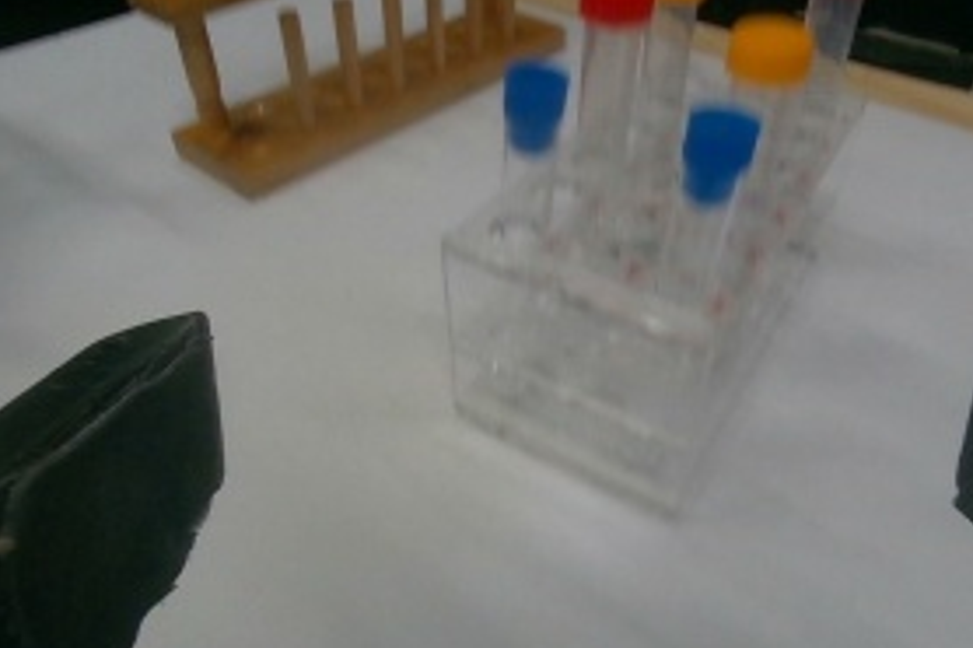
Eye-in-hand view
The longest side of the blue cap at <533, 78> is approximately 21 mm.
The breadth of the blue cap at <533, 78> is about 14 mm.
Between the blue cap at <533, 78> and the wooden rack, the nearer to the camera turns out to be the blue cap.
